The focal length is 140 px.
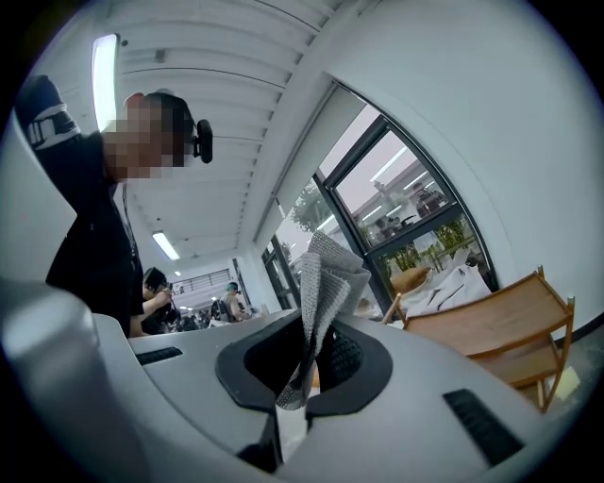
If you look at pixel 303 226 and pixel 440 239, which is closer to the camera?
pixel 440 239

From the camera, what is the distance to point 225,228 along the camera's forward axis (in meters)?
3.07

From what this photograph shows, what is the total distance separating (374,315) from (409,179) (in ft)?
4.22

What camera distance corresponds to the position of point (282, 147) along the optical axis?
63.04 inches

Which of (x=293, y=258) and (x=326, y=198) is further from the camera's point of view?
(x=293, y=258)

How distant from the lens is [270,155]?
1757mm

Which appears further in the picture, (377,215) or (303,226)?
(303,226)

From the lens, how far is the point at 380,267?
50.11 inches

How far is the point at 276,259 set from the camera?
2900 millimetres

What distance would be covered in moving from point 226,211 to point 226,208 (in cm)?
8.9

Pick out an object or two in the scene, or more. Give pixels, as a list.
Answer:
- shelf [491, 326]
- grey woven cloth [326, 298]

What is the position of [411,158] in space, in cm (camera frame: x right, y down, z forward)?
(75.5, -59.4, 82.7)

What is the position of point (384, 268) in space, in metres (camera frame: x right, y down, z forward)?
(0.721, 0.268, 1.251)

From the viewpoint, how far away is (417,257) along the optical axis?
1.01 meters

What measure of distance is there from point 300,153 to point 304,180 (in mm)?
369

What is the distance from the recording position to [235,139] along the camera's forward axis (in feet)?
4.96

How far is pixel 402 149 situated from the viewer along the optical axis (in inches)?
33.84

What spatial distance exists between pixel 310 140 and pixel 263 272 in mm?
2970
